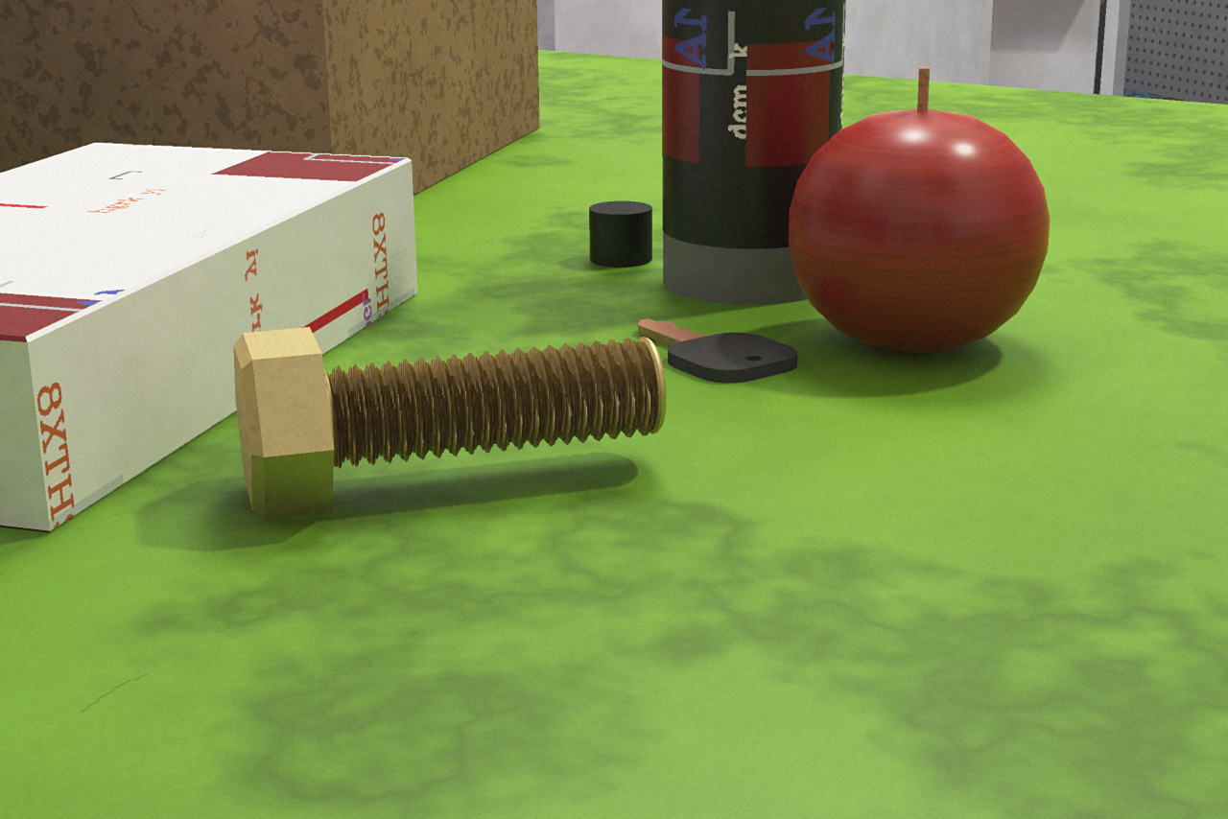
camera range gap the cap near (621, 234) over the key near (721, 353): 8.7 cm
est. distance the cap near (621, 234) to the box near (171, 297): 17.4 cm
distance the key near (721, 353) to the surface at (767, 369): 1.3 cm
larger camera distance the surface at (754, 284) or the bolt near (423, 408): the surface at (754, 284)
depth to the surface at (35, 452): 32.5 cm
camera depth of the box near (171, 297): 36.3 cm
